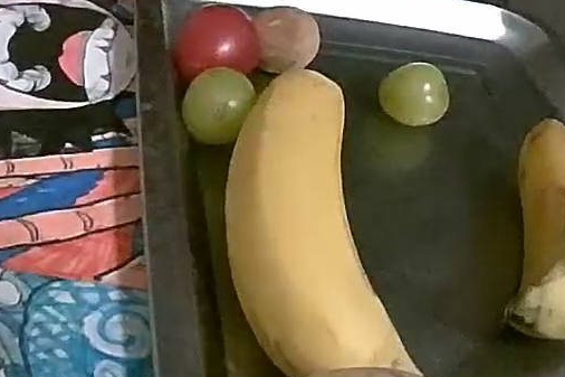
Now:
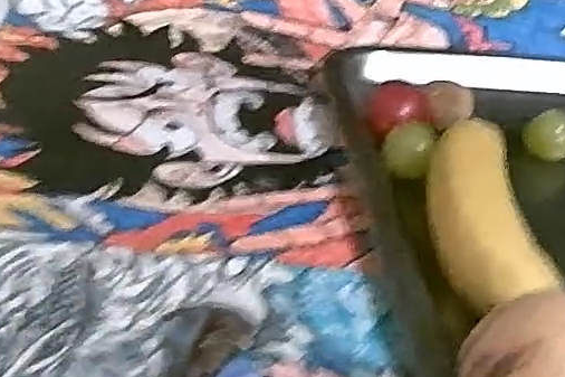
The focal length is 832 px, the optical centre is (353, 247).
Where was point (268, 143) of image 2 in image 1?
[40, 83]
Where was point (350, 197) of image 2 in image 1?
[130, 168]
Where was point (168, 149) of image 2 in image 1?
out of view
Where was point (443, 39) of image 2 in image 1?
out of view
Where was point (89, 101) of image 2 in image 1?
out of view
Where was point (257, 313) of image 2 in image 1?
out of view
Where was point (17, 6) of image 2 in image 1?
out of view
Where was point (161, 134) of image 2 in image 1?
out of view
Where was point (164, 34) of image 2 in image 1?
out of view
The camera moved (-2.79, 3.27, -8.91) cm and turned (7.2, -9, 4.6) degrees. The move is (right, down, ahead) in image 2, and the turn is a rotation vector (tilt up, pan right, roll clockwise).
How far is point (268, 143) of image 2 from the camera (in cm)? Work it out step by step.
Same point in image 1: (40, 83)
Lens distortion: too large to triangulate
Estimated depth ≈ 37.9 cm
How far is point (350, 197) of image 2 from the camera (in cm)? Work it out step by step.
Same point in image 1: (130, 168)
Lens distortion: too large to triangulate
Estimated depth ≈ 35.2 cm
